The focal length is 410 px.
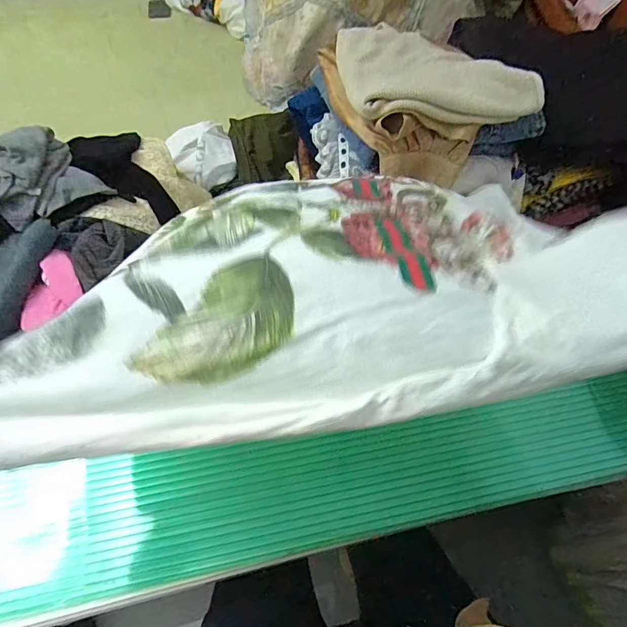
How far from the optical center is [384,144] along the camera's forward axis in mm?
515

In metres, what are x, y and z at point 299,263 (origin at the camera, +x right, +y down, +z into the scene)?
(-0.010, -0.038, 0.302)

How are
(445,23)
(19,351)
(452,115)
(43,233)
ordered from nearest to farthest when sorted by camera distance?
1. (19,351)
2. (452,115)
3. (43,233)
4. (445,23)

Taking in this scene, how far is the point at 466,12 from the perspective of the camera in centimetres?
80.0

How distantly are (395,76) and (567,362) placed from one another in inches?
17.83

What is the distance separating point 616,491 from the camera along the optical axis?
0.644 m

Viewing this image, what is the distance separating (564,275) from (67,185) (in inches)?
25.33

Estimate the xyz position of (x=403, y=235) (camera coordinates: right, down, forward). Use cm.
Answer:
(7.9, -6.8, 35.5)

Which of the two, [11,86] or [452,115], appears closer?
[452,115]

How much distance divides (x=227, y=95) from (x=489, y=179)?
0.849 m

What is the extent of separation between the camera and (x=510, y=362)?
0.279m

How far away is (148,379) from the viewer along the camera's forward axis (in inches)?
10.53

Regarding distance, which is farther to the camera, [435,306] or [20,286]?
[20,286]

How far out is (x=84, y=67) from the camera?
120.7 centimetres

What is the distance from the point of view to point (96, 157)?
68.0 centimetres

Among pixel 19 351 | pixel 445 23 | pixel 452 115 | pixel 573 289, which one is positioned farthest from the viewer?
pixel 445 23

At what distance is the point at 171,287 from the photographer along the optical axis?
291 mm

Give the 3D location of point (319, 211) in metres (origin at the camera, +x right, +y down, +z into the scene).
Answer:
(0.006, -0.090, 0.360)

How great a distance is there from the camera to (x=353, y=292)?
292 mm

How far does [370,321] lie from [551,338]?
0.413 feet

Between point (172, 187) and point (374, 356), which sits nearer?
point (374, 356)

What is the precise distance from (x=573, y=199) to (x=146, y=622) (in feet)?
4.032

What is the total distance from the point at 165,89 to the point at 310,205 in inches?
40.20
